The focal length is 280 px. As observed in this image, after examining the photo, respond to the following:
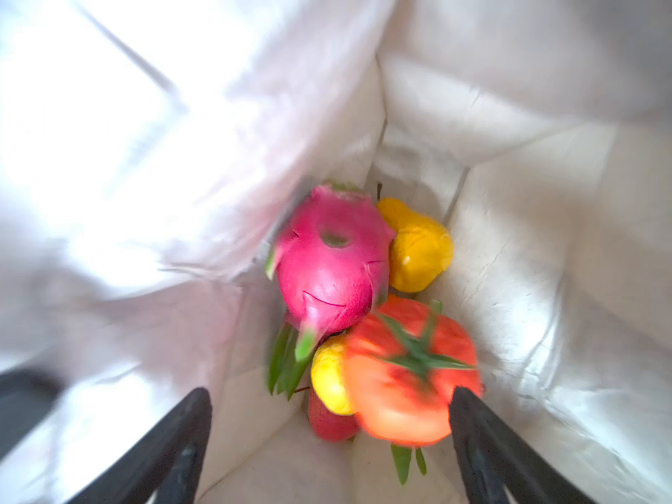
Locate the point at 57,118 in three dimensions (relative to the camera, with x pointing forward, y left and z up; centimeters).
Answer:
(5.5, 5.6, 2.5)

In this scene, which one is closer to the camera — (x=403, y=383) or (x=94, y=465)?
(x=94, y=465)

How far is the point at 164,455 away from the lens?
0.247 feet

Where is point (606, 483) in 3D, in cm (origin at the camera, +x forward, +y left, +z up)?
(14.8, -13.5, -10.8)

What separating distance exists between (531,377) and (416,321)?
10.9cm

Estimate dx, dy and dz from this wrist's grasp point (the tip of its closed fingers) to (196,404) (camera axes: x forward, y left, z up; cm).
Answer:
(-0.5, 4.2, 0.2)

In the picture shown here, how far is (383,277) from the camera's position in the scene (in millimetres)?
196

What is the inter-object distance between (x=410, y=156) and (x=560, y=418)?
22.0cm

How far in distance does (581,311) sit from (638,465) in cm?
7.2

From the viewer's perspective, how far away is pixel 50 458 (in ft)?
0.303

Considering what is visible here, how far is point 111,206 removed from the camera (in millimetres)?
73

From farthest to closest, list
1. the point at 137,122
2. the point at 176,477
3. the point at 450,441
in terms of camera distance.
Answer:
the point at 450,441, the point at 176,477, the point at 137,122

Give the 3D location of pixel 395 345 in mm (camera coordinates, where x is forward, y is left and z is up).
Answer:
(155, -32, -47)

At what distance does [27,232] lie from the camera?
0.224 ft

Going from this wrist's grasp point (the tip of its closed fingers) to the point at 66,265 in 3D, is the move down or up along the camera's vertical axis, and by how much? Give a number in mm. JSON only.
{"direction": "up", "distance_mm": 44}

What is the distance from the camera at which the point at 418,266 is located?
226 mm

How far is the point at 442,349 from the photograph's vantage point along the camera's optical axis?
0.156m

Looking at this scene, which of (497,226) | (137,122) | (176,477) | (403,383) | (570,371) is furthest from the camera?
(497,226)

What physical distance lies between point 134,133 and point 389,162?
24.6 cm

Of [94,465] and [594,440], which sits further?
[594,440]

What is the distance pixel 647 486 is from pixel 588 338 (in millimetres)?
63

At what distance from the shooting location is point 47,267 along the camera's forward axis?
0.255ft

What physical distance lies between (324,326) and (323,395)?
37 millimetres

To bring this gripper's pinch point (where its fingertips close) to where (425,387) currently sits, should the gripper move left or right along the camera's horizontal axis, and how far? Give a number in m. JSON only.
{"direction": "right", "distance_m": 0.048}

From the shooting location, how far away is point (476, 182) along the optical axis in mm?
262

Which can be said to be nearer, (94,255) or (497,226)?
(94,255)

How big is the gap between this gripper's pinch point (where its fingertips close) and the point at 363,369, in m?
0.059
